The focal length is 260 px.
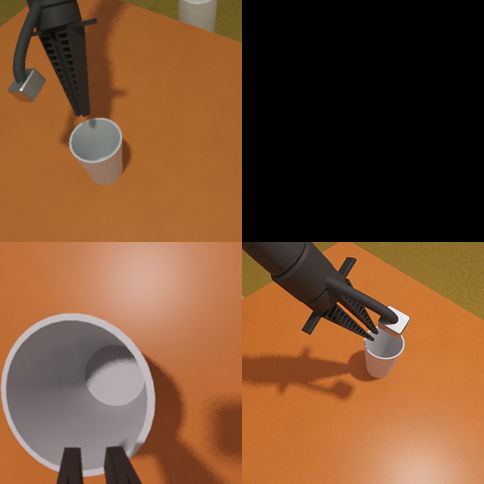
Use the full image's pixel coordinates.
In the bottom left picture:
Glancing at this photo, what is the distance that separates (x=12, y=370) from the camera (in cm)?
12.9

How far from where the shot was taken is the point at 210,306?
0.198 meters

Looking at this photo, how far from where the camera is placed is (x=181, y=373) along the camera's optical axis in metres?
0.205

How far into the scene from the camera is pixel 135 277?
0.678ft

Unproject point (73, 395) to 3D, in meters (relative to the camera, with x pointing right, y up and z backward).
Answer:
(-0.036, -0.025, -0.191)

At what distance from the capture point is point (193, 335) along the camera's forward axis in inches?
7.93

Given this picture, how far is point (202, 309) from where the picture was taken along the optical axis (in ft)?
0.654

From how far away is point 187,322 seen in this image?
0.662 ft

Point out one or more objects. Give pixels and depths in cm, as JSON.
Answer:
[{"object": "cup", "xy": [77, 390], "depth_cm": 19.9}]

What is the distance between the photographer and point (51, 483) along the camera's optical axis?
23.4cm

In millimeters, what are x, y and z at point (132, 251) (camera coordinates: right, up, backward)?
(7, 83, -206)
